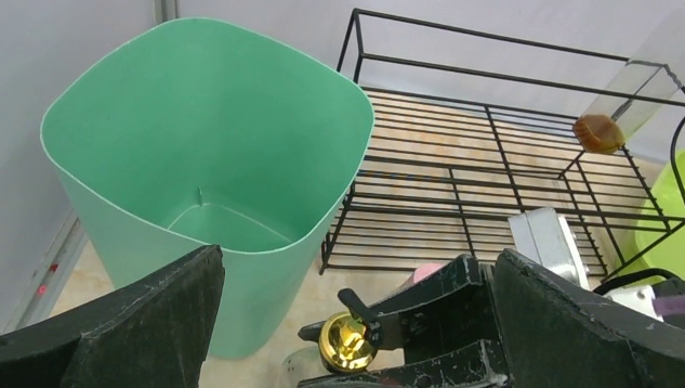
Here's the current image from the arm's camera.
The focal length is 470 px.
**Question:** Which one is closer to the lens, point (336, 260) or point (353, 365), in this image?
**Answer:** Looks like point (353, 365).

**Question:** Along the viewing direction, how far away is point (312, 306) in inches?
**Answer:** Maybe 21.9 inches.

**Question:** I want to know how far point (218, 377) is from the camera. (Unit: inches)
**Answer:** I'd say 19.1 inches.

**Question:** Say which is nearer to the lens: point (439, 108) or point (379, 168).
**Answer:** Pretty sure it's point (379, 168).

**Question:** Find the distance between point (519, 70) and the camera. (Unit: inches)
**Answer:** About 31.9 inches.

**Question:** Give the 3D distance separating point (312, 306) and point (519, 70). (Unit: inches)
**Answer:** My estimate is 21.7 inches.

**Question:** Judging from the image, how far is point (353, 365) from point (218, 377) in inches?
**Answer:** My estimate is 10.6 inches.

